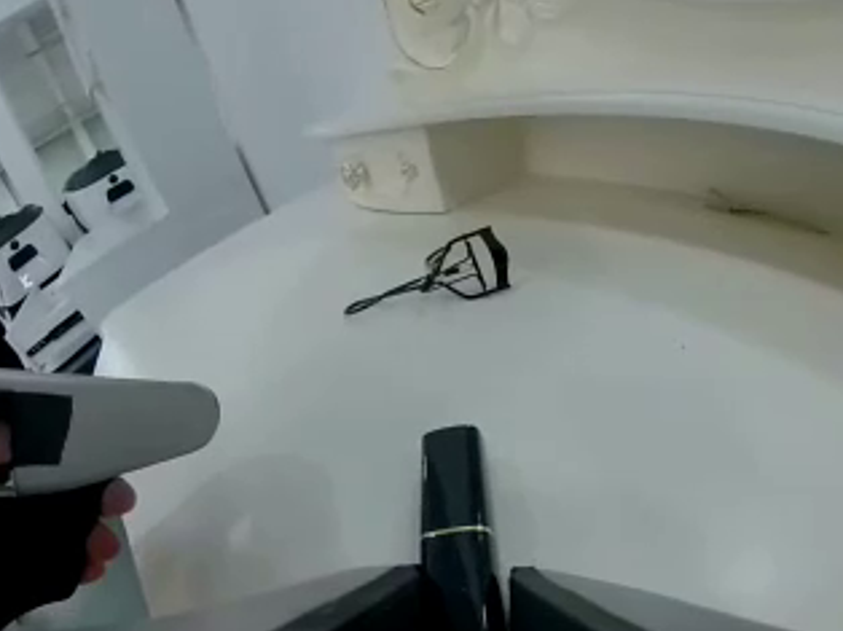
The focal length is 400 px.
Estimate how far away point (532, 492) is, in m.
0.131
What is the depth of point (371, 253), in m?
0.300
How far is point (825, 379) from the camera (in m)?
0.133
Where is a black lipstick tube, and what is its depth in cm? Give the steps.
Position in the image: (457, 541)
Edges: (422, 555), (492, 553)
Size in pixels = sqrt((492 - 422)^2 + (555 - 553)^2) = 70 px
Actual size: about 2.0 cm
Distance from the camera = focal length * actual size / size in pixels = 400 * 2.0 / 70 = 11.4 cm
